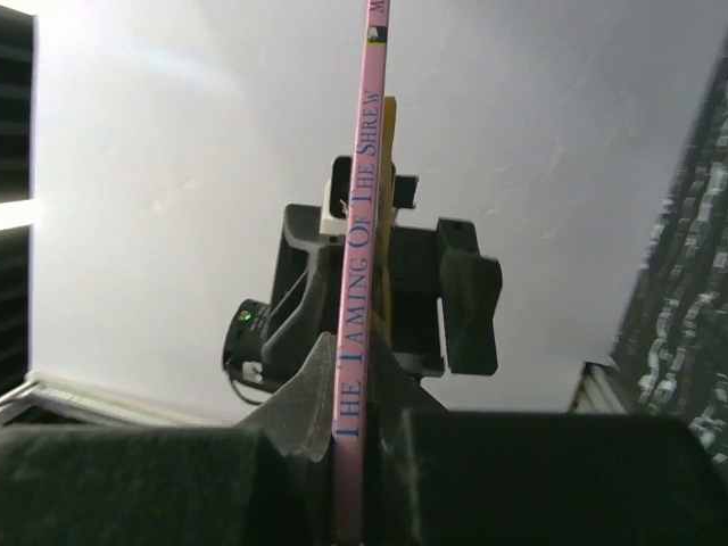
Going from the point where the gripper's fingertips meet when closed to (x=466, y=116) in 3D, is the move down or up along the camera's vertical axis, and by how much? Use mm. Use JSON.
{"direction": "up", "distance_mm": 230}

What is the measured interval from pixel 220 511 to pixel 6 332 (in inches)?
113.48

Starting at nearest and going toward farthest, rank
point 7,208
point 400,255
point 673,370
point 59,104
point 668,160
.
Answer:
point 400,255 < point 673,370 < point 668,160 < point 59,104 < point 7,208

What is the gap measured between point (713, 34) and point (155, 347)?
91.5cm

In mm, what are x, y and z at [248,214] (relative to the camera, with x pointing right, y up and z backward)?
(-177, 89, -755)

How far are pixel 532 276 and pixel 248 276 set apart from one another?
43.1cm

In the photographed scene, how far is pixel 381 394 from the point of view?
0.306 feet

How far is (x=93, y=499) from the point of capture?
30 millimetres

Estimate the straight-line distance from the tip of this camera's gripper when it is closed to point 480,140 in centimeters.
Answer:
58.4

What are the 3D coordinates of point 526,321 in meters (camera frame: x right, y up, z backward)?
(0.240, -0.072, -0.731)

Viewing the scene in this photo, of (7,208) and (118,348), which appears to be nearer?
(118,348)

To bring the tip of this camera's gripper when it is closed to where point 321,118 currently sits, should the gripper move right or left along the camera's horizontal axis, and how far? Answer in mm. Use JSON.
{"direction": "left", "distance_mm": 51}

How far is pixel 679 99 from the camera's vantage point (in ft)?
2.003

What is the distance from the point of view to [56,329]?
87.4 centimetres

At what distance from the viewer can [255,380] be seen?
0.344 metres

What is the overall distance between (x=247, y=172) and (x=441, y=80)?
309 mm

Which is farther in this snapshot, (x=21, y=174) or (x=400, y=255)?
(x=21, y=174)

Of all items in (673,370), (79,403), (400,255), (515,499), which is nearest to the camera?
(515,499)

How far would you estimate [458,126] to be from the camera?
673 mm

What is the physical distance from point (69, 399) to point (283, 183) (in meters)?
0.565

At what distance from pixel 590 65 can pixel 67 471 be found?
2.371 feet

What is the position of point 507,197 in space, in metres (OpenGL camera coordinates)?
(0.199, 0.105, -0.685)

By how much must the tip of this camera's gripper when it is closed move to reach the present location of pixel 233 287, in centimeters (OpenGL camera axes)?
(-20.0, -0.4, -64.0)

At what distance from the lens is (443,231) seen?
0.290 meters

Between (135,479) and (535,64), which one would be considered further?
(535,64)

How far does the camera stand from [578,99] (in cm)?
63.7

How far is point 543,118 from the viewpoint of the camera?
0.651 metres
